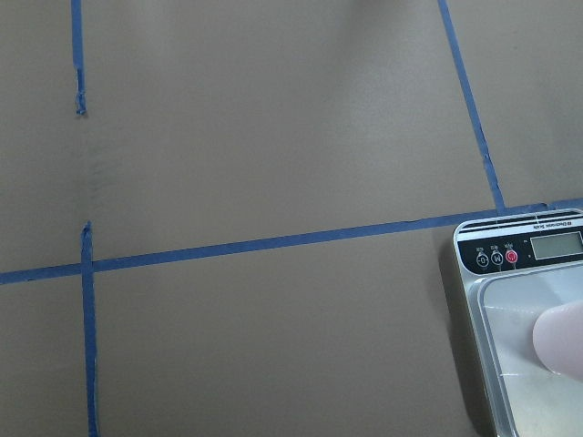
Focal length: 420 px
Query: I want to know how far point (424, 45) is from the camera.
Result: 0.465 metres or so.
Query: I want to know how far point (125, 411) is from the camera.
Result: 0.351 metres or so.
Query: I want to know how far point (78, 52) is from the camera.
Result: 0.422 metres or so.
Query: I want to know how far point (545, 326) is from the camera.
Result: 0.346 metres or so.
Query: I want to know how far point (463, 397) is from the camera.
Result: 0.381 metres or so.
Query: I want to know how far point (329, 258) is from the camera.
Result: 0.399 metres or so.
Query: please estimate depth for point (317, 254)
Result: About 0.399 metres.
